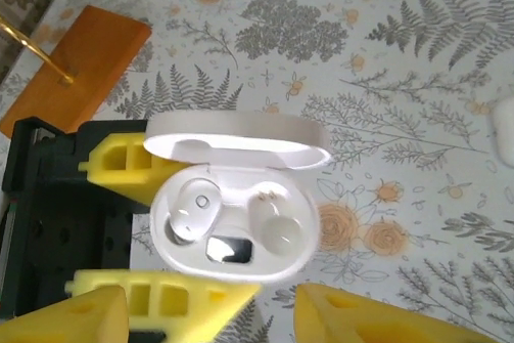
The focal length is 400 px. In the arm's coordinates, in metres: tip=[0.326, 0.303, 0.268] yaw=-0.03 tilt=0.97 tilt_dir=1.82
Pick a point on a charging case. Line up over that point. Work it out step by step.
Charging case: at (234, 256)
Going straight down, the gripper lands at: (333, 341)
Error right in the picture ≈ -0.007 m
Error up in the picture ≈ 0.020 m
Picture right, in the arm's axes = (cos(yaw), sin(yaw)) = (cos(-0.03), sin(-0.03)) = (1.000, -0.030)
Picture up, in the arm's axes = (-sin(yaw), cos(yaw)) = (0.030, 1.000)
Move = error right × picture right + error up × picture up = -0.007 × (1.000, -0.030) + 0.020 × (0.030, 1.000) = (-0.006, 0.020) m
New position = tip + move = (0.326, 0.303) + (-0.006, 0.020) = (0.320, 0.323) m
Length of the move = √((-0.006)² + 0.020²) = 0.021 m
Lined up to begin with (within 0.02 m)? 0.021 ≥ 0.02, so no
